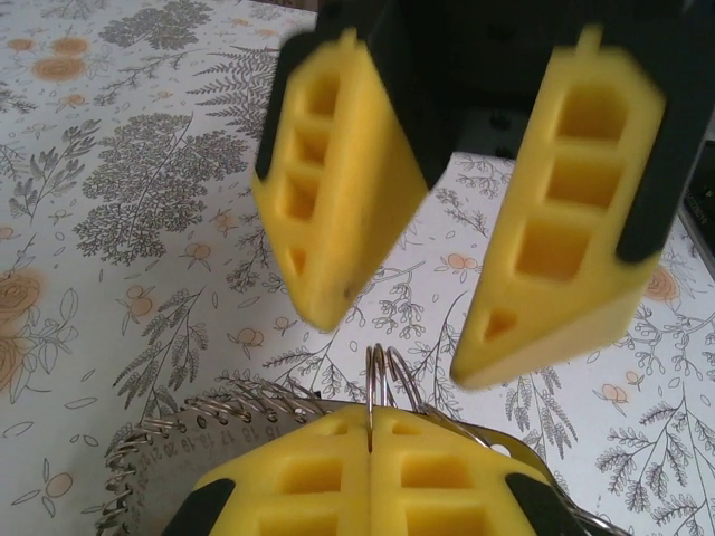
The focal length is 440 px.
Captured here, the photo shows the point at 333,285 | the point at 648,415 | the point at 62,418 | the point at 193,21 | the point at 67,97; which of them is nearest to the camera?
the point at 333,285

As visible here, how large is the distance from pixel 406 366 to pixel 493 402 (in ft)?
0.161

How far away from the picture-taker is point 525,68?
10.6cm

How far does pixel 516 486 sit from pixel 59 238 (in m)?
0.286

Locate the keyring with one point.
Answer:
[383,374]

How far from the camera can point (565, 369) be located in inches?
9.68

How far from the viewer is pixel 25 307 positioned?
226 mm

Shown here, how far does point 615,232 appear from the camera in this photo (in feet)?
0.228

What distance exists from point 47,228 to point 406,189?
0.243 m

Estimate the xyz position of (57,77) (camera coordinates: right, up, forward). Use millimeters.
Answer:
(-254, 160, 361)

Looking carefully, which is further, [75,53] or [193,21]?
[193,21]

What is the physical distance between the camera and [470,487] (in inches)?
2.48

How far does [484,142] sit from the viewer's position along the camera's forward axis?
134 millimetres

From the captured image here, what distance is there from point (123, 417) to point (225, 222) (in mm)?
131

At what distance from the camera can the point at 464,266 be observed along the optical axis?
28.6 centimetres

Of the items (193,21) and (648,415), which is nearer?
(648,415)

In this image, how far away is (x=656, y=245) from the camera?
2.61 inches

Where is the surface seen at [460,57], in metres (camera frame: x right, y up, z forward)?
(0.026, 0.054, 0.111)
